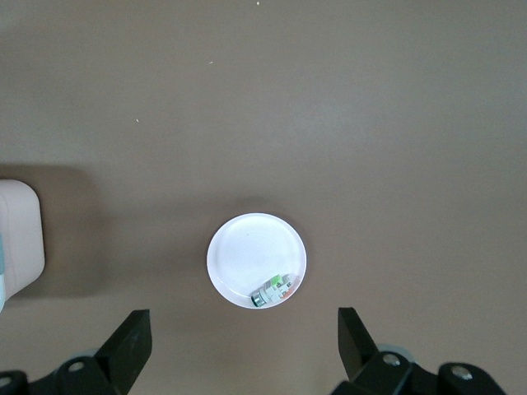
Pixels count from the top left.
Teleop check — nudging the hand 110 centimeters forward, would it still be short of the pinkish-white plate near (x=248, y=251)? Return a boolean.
false
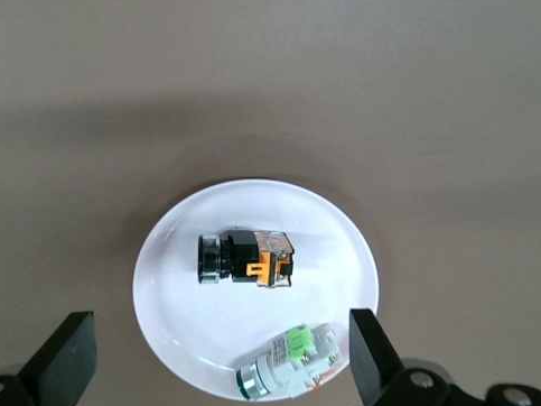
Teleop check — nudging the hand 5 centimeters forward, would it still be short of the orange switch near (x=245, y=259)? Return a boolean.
true
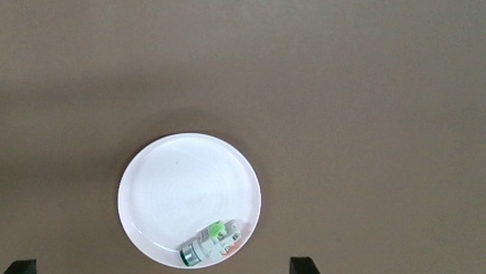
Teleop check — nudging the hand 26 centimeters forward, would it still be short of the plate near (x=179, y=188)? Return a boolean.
true
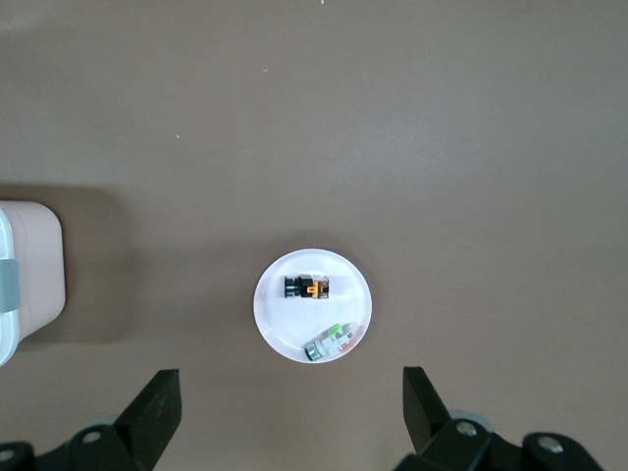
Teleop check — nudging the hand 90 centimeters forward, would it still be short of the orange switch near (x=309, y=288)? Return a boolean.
false
